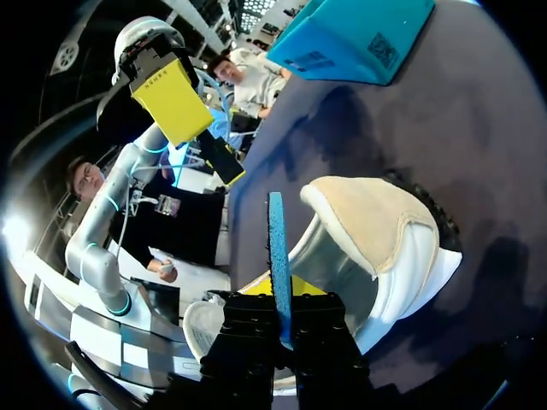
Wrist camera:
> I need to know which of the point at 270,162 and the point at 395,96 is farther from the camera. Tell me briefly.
The point at 270,162 lies farther out.
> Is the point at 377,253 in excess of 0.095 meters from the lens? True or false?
false
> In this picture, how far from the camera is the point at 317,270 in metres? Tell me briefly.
Roughly 0.139 meters from the viewpoint.
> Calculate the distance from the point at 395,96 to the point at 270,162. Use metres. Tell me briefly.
Roughly 0.378 meters in a straight line.
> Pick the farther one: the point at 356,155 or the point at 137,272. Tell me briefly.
It's the point at 137,272.
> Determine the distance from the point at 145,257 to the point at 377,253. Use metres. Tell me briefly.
Approximately 0.963 meters.
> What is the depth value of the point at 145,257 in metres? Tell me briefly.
The depth is 0.663 meters.
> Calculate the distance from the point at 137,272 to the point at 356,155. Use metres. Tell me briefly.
Roughly 3.045 meters.
